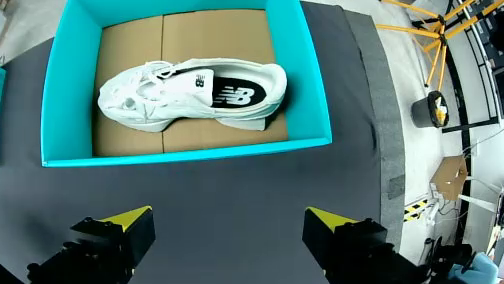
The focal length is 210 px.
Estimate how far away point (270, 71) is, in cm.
25.3
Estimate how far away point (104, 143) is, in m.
0.336
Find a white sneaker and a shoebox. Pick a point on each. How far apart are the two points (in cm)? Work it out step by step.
White sneaker: pixel (237, 92), depth ≈ 30.3 cm
Shoebox: pixel (219, 7), depth ≈ 36.6 cm
Gap in the image plane ≈ 19.5 cm
Depth gap = 36.6 - 30.3 = 6.3 cm
Straight-line distance = sqrt(gap in the image plane^2 + depth gap^2) = sqrt(19.5^2 + 6.3^2) = 20.5 cm
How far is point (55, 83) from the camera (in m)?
0.226
